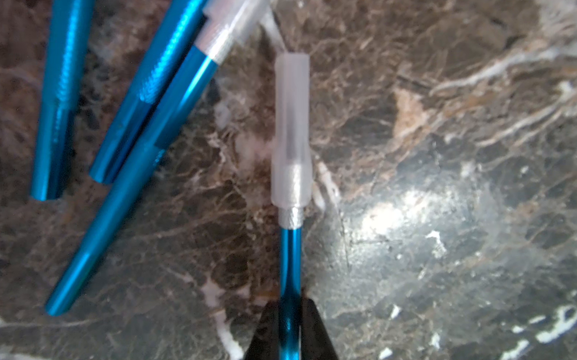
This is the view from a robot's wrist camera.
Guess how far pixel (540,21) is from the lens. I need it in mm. 77 mm.
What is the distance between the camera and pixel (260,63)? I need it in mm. 75 mm.
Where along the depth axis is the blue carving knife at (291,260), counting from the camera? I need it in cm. 8.4 cm.
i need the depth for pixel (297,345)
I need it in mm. 91 mm.
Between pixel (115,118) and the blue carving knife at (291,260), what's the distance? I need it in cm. 6.7 cm.
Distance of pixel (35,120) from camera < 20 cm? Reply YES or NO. YES.
